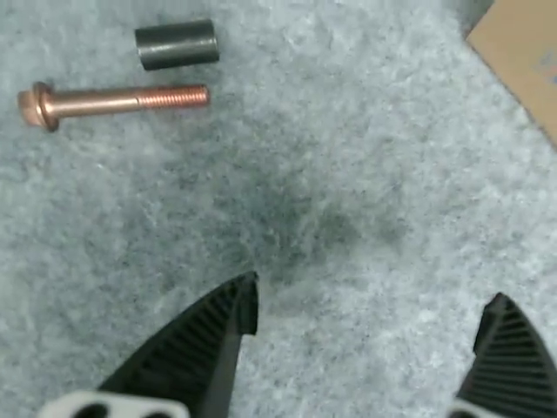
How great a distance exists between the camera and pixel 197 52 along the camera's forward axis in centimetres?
17.4

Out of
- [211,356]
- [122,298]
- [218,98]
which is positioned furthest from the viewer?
[218,98]

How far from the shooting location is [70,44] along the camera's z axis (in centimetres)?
17.8

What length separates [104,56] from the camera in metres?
0.178

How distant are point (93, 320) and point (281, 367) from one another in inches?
2.94

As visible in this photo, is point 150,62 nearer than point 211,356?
No

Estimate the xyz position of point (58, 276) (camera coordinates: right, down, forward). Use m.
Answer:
(-0.090, 0.026, 0.154)

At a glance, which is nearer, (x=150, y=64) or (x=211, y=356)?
(x=211, y=356)

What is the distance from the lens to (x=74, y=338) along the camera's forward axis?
0.489 feet

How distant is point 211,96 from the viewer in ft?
0.588

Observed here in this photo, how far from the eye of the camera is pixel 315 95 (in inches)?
7.28

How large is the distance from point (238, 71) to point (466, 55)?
116 mm

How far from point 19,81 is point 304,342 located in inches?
6.53

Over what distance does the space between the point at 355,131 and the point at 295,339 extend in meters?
0.096

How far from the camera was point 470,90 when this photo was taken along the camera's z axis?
7.69 inches

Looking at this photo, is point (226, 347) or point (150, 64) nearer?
point (226, 347)

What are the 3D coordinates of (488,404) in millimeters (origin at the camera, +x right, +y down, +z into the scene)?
(41, 40, 80)

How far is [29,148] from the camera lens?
6.49 inches

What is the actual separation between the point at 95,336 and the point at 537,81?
0.720 feet

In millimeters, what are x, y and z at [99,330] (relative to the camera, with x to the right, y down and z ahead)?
(-72, 46, 151)

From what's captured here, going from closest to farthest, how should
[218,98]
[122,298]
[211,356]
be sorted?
[211,356] → [122,298] → [218,98]

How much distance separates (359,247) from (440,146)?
6.4 cm

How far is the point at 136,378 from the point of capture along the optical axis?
0.079 m
